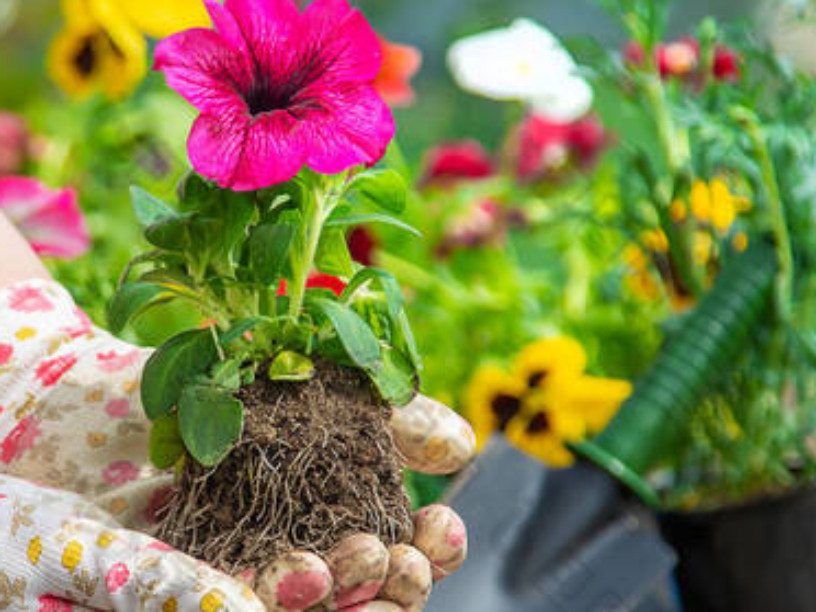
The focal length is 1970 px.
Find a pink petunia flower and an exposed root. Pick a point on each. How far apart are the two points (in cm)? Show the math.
Pink petunia flower: pixel (279, 88), depth ~ 68.2 cm
Exposed root: pixel (295, 477), depth ~ 69.4 cm
Offset across the image ~ 13.5 cm
Depth offset = 69.4 - 68.2 = 1.2 cm
Straight-line distance = sqrt(offset across the image**2 + depth offset**2) = sqrt(13.5**2 + 1.2**2) = 13.6 cm
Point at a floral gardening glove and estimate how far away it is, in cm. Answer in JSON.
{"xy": [97, 606], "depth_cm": 69.2}
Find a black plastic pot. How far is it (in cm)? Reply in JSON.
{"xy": [762, 564], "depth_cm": 96.6}
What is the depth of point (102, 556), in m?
0.686
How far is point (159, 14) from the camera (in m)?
1.005
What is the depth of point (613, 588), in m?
0.943
